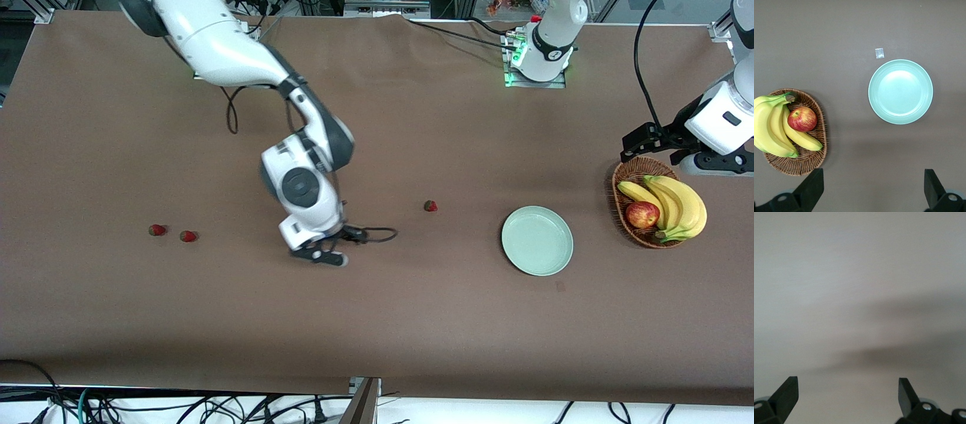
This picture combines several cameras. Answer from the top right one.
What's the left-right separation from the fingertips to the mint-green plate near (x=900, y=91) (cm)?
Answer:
6 cm to the right or so.
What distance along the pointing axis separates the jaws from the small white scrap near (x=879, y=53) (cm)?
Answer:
About 38 cm.
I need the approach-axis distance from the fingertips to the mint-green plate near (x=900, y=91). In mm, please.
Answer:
Roughly 385 mm.
